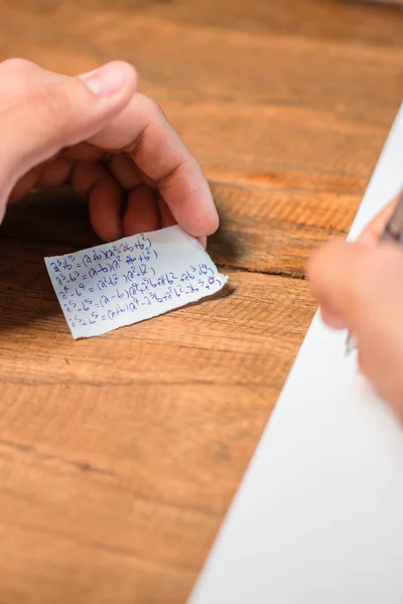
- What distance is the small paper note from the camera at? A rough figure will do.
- 14 in
